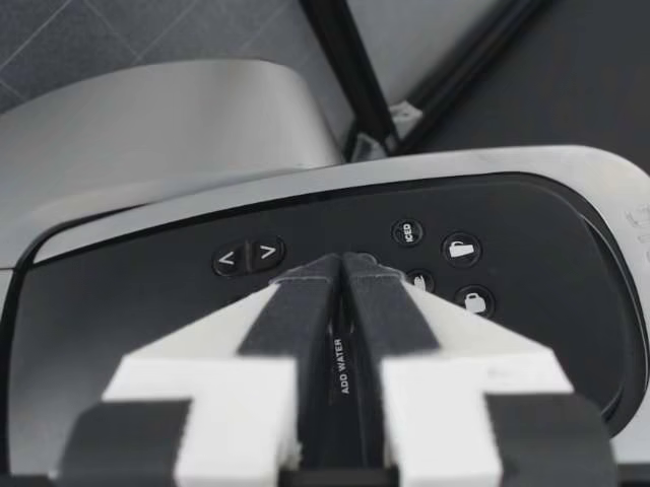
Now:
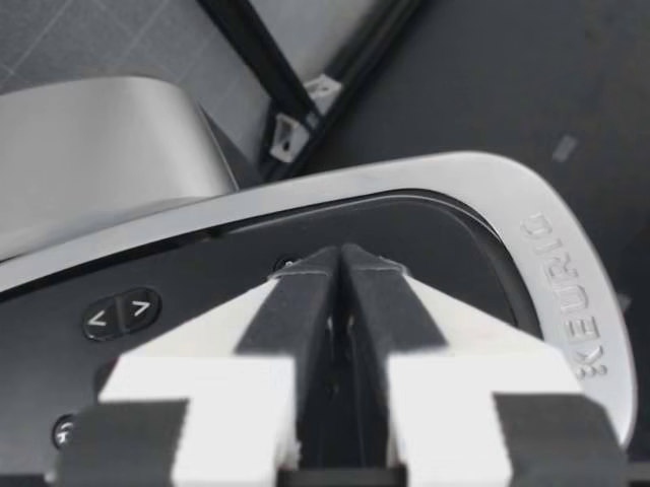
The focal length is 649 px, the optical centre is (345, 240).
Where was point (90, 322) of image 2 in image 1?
[221, 260]
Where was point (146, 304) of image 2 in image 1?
[272, 250]
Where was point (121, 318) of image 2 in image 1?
[248, 259]
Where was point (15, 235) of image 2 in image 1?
[152, 184]
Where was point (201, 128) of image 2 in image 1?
[320, 113]
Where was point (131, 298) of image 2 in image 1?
[259, 243]
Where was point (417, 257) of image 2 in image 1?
[528, 232]
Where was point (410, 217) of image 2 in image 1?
[524, 197]
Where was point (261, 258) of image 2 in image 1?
[382, 219]
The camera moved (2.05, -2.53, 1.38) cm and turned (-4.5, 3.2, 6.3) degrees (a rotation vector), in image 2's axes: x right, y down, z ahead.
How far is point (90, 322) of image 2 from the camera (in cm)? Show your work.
In image 1: (221, 260)
Lens distortion: small
With the camera's turn undone = (221, 260) rotated by (4.5, -3.2, -6.3) degrees = (183, 225)
Disparity in y = 225 - 322 = -97 px
Pixels from centre = 225 - 240 = -15 px
Depth = (focal length · move down - pixels from centre · move ahead) / disparity = (649 · (-2.53) - (-15) · 1.38) / (-97) = (-1641.97 - (-20.7)) / (-97) = -1621.27 / (-97) = 16.7 cm
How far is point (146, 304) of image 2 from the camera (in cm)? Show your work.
In image 1: (272, 250)
Lens distortion: small
With the camera's turn undone = (272, 250) rotated by (4.5, -3.2, -6.3) degrees = (234, 209)
Disparity in y = 209 - 304 = -95 px
Pixels from centre = 209 - 240 = -31 px
Depth = (focal length · move down - pixels from centre · move ahead) / disparity = (649 · (-2.53) - (-31) · 1.38) / (-95) = (-1641.97 - (-42.78)) / (-95) = -1599.19 / (-95) = 16.8 cm
